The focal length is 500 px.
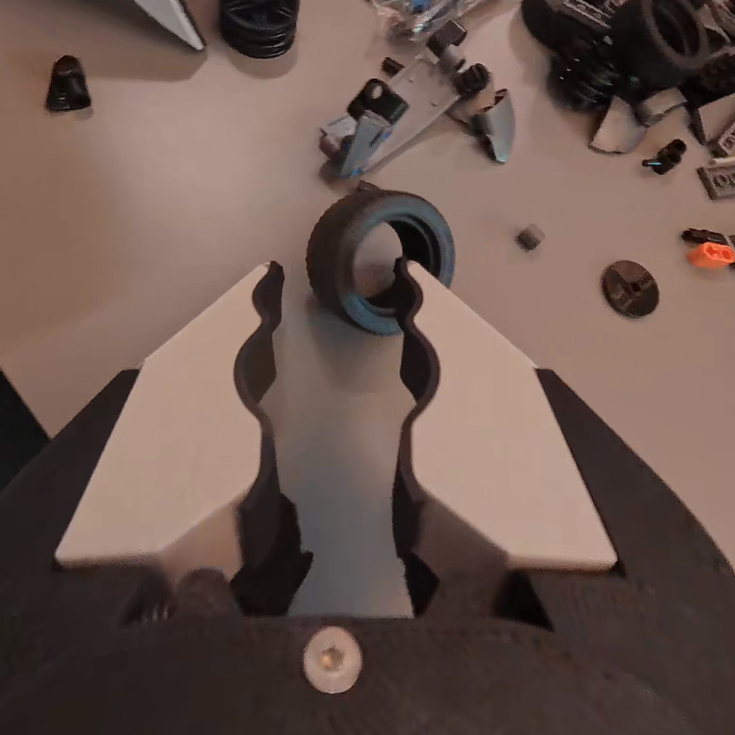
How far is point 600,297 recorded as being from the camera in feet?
0.657

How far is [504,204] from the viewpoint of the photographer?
0.649 ft

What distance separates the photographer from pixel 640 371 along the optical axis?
0.198 metres

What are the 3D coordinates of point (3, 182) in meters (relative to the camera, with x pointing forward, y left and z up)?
(0.148, 0.117, 0.060)

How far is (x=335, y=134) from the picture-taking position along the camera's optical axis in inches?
6.65

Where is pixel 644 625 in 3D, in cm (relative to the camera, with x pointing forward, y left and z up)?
(6.2, -3.1, -2.8)

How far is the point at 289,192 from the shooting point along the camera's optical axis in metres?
0.174

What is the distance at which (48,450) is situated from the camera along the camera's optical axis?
0.244ft

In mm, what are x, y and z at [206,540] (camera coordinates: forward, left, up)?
(67, 21, -22)

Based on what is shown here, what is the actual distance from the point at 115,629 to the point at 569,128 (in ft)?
0.782

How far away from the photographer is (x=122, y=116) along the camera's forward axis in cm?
16.2

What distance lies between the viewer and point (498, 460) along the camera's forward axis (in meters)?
0.079

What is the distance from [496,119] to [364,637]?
0.193m

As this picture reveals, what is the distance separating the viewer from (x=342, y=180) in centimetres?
18.1
